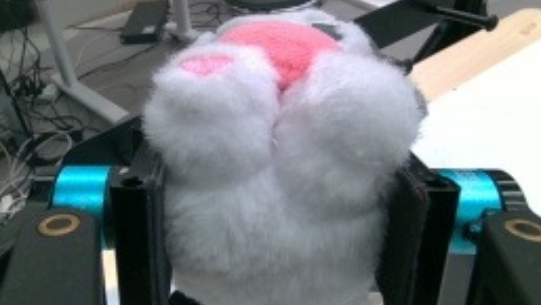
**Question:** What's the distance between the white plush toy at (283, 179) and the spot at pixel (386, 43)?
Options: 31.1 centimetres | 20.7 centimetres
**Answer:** 20.7 centimetres

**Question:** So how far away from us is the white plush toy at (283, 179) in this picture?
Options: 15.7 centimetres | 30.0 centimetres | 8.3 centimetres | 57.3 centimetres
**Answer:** 8.3 centimetres

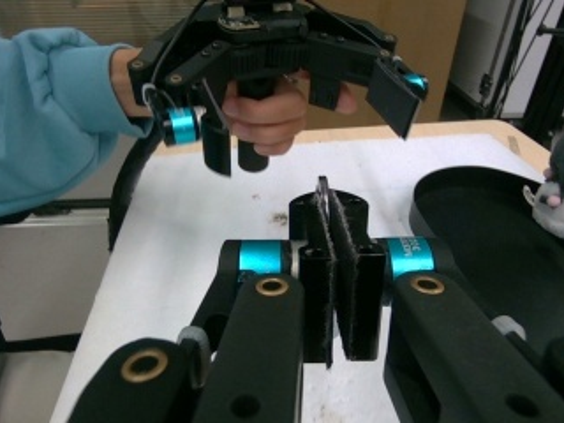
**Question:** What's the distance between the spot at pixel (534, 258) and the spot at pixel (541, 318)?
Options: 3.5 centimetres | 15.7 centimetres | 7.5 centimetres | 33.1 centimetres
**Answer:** 7.5 centimetres

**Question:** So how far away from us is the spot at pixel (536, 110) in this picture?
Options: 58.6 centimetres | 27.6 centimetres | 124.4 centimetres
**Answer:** 124.4 centimetres

